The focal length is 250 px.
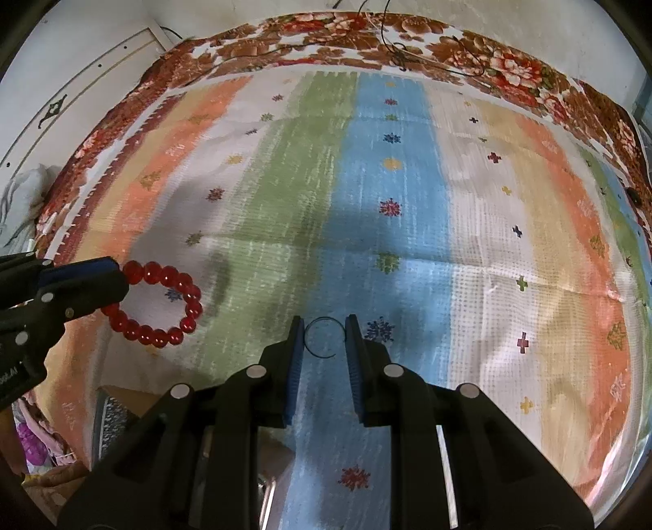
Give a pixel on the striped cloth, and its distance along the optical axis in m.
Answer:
(391, 252), 0.212 m

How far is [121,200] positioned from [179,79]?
1.629 ft

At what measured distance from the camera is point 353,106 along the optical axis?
0.325 metres

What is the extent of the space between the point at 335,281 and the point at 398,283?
52mm

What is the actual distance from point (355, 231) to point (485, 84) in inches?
21.89

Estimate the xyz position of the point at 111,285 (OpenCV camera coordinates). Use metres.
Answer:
(-0.108, 0.011, 0.091)

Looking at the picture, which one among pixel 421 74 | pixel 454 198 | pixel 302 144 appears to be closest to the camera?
pixel 454 198

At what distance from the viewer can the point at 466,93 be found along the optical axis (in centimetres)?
35.5

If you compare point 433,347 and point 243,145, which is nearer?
point 433,347

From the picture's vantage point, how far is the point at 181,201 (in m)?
0.259

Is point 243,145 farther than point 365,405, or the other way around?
point 243,145

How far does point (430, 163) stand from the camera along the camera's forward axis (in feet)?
0.842

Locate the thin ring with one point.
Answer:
(324,338)

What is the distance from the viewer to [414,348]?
17.5 cm

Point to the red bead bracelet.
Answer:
[161, 303]

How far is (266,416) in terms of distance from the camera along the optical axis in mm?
65

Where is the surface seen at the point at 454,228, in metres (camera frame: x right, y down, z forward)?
(0.124, -0.034, 0.217)

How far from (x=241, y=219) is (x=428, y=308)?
7.58 inches

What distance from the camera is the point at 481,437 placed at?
4.5cm

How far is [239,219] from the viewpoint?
9.44 inches
